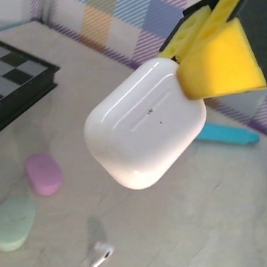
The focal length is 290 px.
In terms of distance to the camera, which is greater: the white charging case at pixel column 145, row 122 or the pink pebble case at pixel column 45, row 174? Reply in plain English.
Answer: My answer is the pink pebble case.
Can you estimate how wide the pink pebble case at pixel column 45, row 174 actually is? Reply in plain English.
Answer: I'd put it at 40 millimeters.
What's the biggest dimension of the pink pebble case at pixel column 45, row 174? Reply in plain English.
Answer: That's around 60 millimeters.
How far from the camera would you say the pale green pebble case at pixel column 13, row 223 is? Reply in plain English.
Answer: Roughly 313 millimeters.
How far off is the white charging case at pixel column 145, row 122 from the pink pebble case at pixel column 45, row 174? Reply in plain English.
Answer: About 289 millimeters, straight-line.
